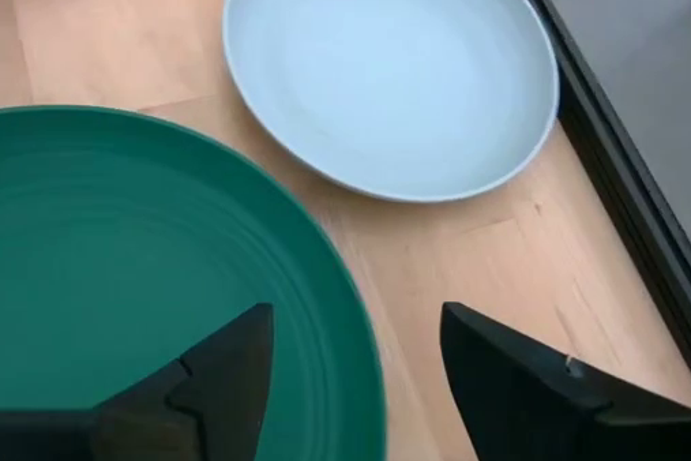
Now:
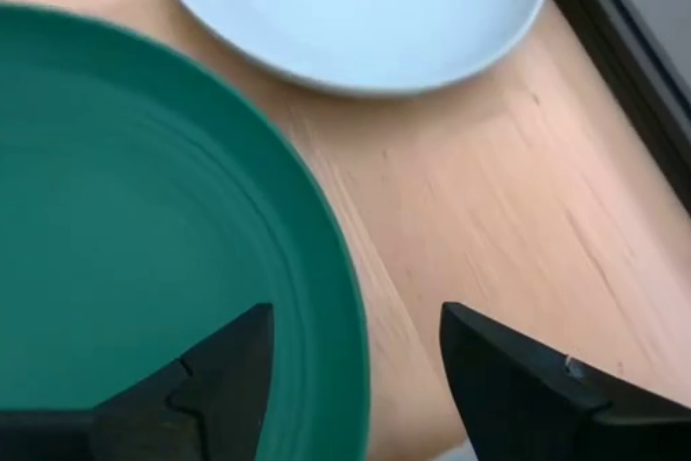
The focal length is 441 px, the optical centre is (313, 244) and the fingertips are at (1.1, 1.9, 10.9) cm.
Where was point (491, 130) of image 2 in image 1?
[498, 231]
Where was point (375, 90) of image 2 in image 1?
[402, 200]
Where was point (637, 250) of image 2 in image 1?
[617, 348]
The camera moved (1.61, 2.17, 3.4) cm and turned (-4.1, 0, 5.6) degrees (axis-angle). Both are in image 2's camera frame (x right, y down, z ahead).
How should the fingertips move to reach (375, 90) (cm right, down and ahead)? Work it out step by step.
Same point in image 1: (402, 200)
Lens distortion: small
With the camera's turn undone = (402, 200) rotated by (4.1, 0, -5.6) degrees = (397, 159)
Shift in y = 159 - 90 = 69 px
Pixels from centre = 159 - 244 = -85 px
Depth = (focal length * move down - pixels from centre * move ahead) / shift = (441 * 2.17 - (-85) * 3.4) / 69 = (956.97 - (-289)) / 69 = 1245.97 / 69 = 18.1 cm
Right of the camera = (x - centre x) * depth / focal length = (375 - 313) * 18.1 / 441 = 2.5 cm
Down from the camera = (y - centre y) * depth / focal length = (90 - 244) * 18.1 / 441 = -6.3 cm
From the fingertips = (right, down, depth) - fingertips = (2.5, -6.3, 18.1) - (1.1, 1.9, 10.9) = (1.4, -8.2, 7.2) cm
Would closing now pinch that exact spot? no
